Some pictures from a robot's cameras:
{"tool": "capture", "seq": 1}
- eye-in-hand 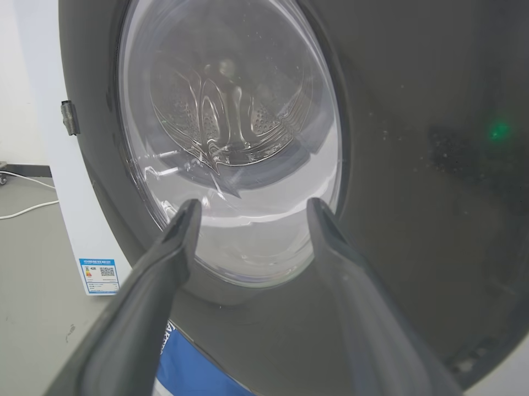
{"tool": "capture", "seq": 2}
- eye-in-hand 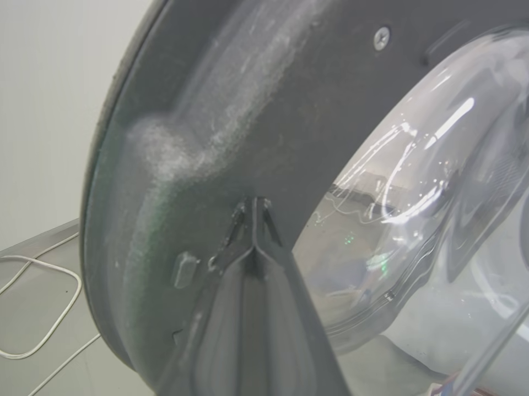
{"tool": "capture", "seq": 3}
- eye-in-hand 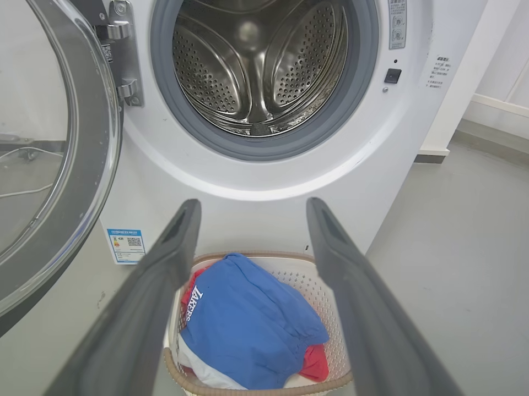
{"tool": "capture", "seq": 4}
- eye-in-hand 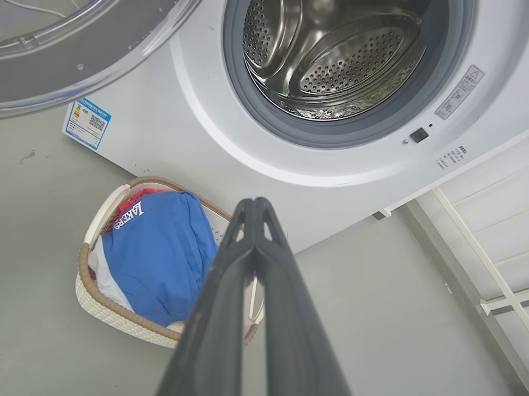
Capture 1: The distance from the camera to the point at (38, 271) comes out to 68.7 cm.
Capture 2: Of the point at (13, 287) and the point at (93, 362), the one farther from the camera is the point at (13, 287).
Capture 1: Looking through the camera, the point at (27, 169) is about 102.7 cm away.
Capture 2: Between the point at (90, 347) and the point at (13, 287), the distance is 29.4 cm.
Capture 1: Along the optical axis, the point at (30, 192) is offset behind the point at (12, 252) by 24.0 cm.
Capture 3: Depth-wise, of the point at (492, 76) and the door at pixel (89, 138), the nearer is the door at pixel (89, 138).
